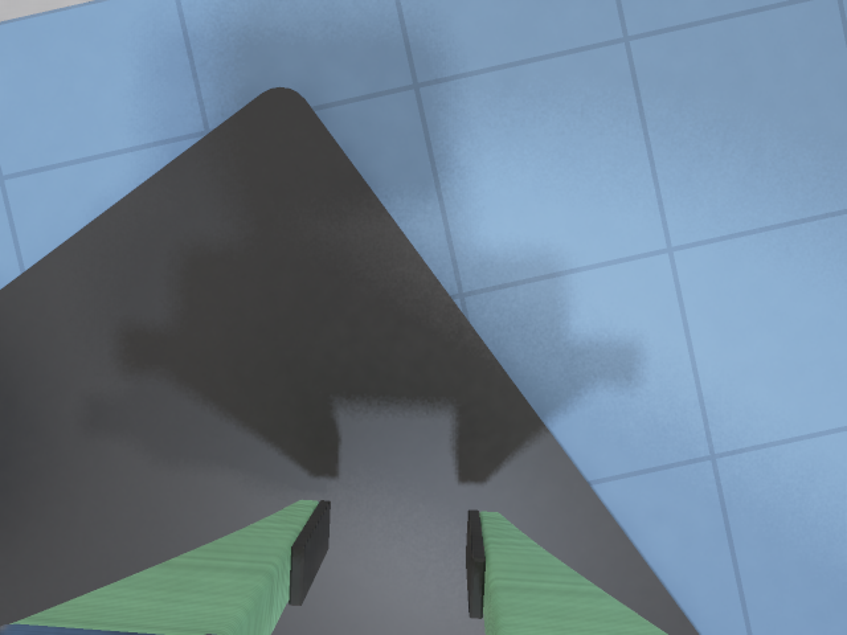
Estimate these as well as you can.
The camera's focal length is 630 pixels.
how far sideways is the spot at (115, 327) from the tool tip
76 millimetres to the left
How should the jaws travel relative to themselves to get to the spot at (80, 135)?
86 millimetres to the left, 94 millimetres up, 25 millimetres forward
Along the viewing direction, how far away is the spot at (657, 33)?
165 millimetres
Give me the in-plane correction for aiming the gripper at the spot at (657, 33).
65 millimetres to the right, 120 millimetres up
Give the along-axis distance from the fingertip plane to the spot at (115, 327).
23 millimetres
